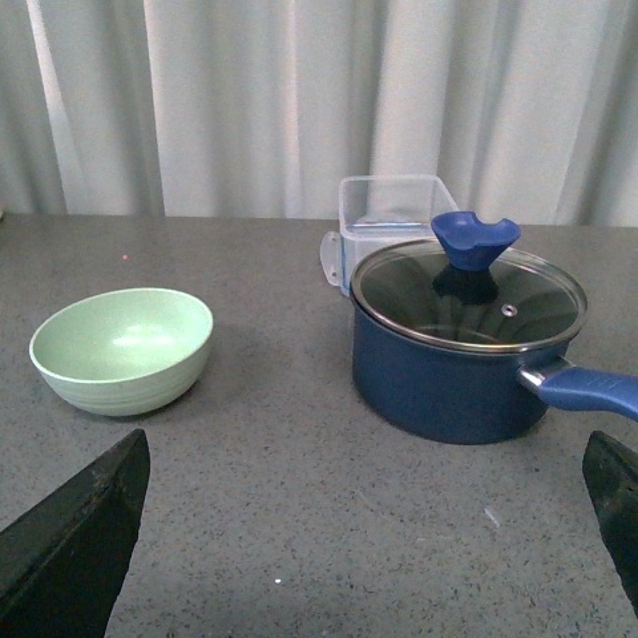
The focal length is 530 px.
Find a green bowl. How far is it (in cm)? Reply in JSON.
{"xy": [118, 352], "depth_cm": 44.9}
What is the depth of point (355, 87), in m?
0.682
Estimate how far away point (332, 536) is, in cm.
30.9
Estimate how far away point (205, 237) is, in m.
0.708
